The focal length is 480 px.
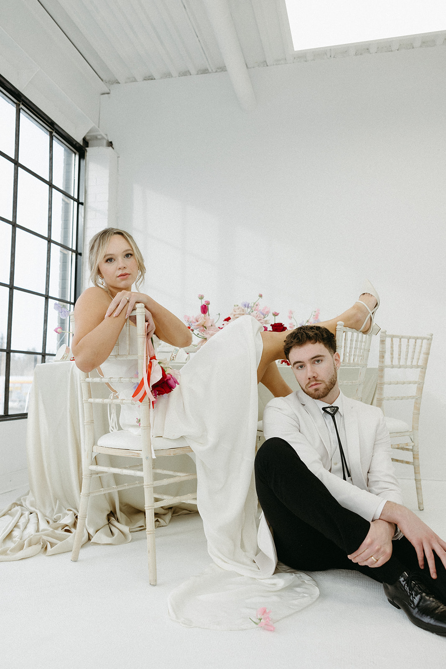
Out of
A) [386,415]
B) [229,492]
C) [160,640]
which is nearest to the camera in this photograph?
[160,640]

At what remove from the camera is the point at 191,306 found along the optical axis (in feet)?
14.9

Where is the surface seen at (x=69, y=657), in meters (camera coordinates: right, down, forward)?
(-0.37, 0.78, 1.15)

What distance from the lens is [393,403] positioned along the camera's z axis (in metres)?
4.05

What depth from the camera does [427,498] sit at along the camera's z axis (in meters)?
3.05

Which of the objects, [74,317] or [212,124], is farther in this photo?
[212,124]

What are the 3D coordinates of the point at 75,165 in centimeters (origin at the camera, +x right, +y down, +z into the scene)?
(-143, -164, 467)

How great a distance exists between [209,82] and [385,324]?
288 cm

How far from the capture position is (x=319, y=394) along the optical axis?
1.64m

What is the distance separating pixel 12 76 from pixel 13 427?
2569 millimetres

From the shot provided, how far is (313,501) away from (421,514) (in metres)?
1.55

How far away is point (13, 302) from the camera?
3.51 meters

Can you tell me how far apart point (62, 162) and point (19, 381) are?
7.02 ft

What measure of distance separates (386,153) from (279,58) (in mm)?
1343

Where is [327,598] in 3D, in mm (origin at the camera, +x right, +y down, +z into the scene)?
(324, 819, 1483)

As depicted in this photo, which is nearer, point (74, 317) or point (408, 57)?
point (74, 317)

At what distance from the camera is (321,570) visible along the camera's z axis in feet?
5.47

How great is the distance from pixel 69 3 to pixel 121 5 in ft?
1.33

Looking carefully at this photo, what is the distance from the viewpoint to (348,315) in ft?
8.11

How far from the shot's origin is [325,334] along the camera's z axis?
5.56 ft

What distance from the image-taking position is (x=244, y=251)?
14.6ft

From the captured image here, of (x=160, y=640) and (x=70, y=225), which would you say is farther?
(x=70, y=225)

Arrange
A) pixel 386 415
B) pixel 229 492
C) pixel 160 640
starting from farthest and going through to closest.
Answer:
pixel 386 415 → pixel 229 492 → pixel 160 640
